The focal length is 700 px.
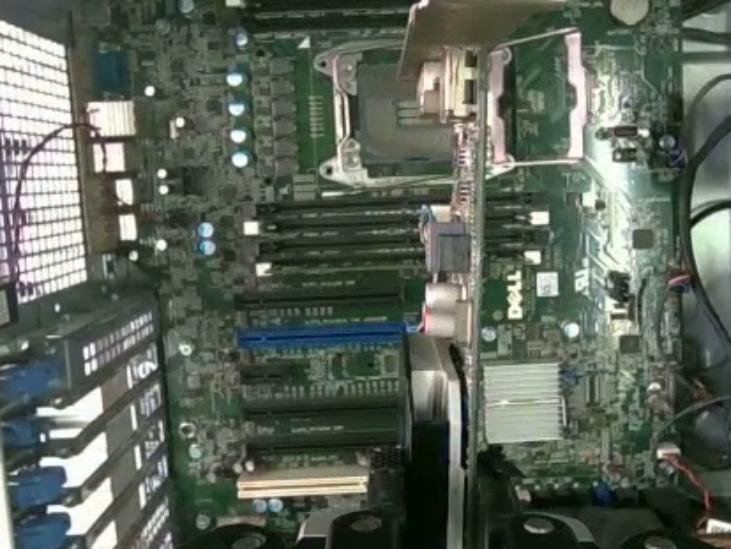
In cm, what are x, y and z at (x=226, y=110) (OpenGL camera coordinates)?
(-7.2, 8.6, -36.7)

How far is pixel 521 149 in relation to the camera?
36.3cm

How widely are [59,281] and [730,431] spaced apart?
1.143 ft

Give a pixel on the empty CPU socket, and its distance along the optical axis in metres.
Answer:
(384, 110), 0.362 metres

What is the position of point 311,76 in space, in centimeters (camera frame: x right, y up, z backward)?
(-2.8, 10.3, -36.2)

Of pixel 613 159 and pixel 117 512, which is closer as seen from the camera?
pixel 117 512

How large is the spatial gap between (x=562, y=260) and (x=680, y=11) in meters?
0.14

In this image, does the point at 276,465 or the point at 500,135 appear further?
the point at 276,465

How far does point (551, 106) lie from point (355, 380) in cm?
18.1

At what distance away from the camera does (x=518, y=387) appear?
1.233 feet

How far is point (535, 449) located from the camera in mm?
386

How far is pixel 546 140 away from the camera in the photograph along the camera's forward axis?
36.2cm

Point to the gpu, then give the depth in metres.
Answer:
[445,355], 0.151 metres

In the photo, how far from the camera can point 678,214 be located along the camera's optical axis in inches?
14.36

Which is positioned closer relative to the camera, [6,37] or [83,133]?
[6,37]

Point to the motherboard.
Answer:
(551, 251)

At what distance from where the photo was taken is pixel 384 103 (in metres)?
0.36

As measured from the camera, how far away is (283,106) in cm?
36.2

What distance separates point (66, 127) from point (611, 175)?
10.68 inches

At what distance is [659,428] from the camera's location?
382mm
